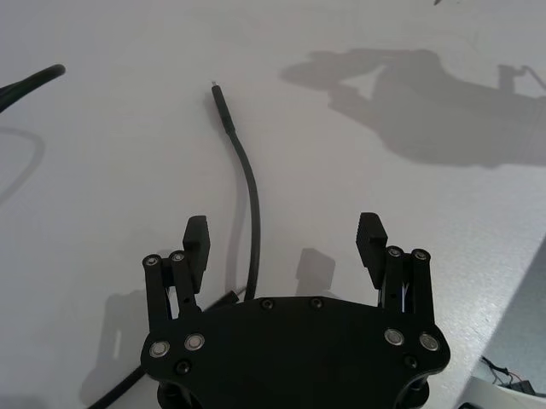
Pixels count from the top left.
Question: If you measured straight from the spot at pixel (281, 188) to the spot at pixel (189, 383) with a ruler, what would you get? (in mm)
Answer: 135 mm

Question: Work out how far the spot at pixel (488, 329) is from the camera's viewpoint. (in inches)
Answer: 6.6 in

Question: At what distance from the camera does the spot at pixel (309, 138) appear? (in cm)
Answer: 22.6 cm

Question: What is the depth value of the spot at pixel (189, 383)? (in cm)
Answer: 8.8 cm

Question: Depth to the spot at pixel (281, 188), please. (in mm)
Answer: 207 mm

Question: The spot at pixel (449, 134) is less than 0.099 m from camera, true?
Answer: No

